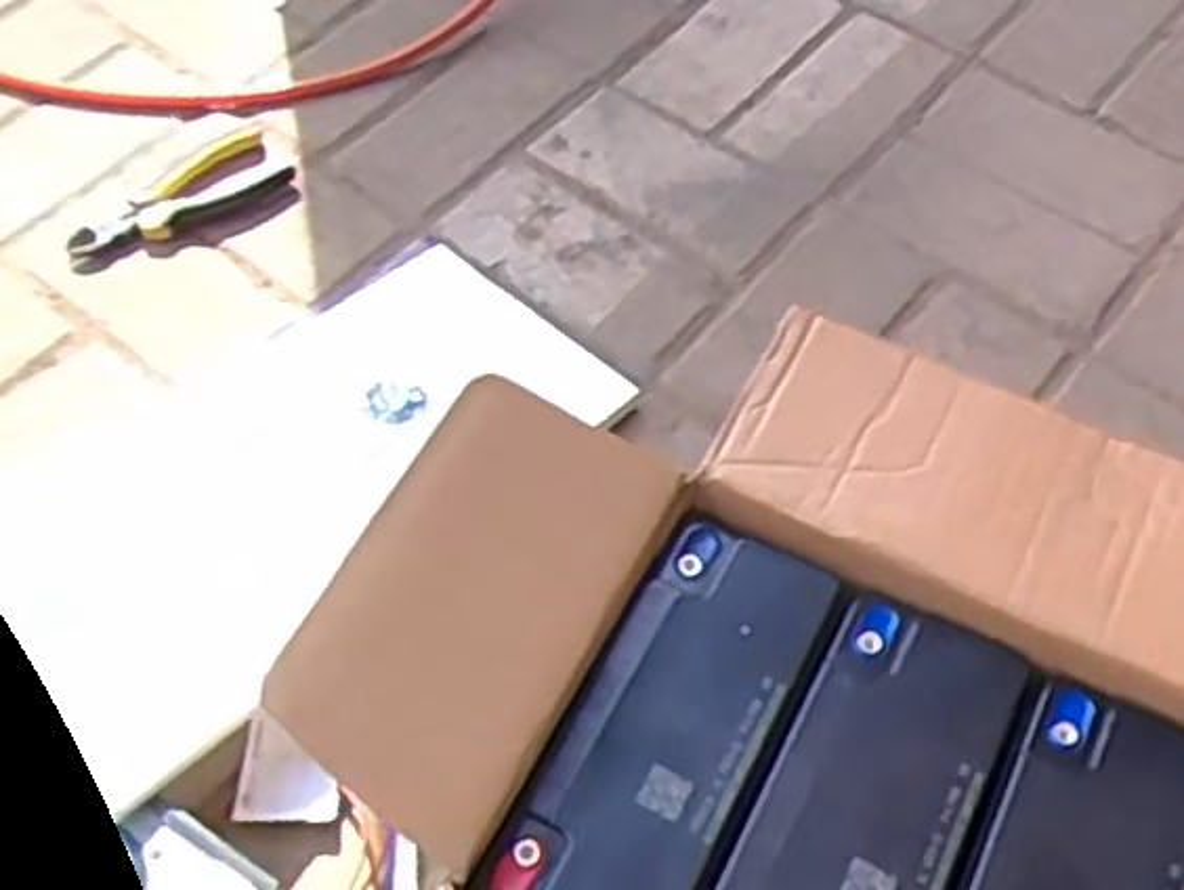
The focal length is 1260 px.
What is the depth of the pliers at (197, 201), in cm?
84.5
